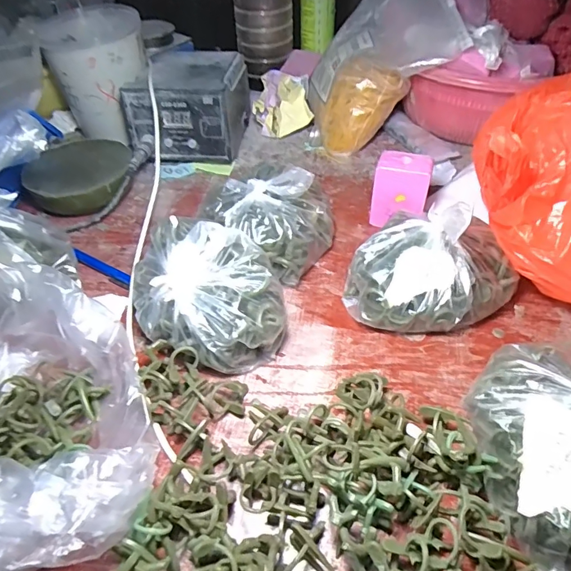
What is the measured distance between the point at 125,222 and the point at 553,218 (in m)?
0.390

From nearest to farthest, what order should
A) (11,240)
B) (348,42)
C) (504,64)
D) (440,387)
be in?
(440,387)
(11,240)
(504,64)
(348,42)

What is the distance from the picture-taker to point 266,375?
1.113 ft

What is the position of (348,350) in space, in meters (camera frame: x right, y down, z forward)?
(0.049, 0.051, 0.352)

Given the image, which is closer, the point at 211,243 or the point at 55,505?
the point at 55,505

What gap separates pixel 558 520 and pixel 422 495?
70 millimetres

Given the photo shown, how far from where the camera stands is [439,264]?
34.2cm

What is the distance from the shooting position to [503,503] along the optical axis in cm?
26.0

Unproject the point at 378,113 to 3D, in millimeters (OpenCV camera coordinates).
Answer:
(107, -198, 515)

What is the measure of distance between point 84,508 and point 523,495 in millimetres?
232

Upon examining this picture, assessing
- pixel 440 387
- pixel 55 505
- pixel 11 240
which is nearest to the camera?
pixel 55 505

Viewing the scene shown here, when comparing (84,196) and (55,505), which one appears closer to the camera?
(55,505)

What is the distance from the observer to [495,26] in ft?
1.504

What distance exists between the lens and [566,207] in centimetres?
32.5

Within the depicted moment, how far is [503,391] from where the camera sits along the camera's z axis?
0.275 m

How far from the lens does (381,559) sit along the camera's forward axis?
239mm

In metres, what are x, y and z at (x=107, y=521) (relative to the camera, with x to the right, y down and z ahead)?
(-0.095, 0.125, 0.238)

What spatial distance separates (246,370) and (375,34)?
0.402m

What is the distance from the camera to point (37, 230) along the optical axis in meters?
0.392

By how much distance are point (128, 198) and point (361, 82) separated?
28.6 centimetres

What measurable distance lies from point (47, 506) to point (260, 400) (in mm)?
147

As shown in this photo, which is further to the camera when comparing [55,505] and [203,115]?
[203,115]

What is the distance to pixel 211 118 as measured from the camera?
48.5 centimetres
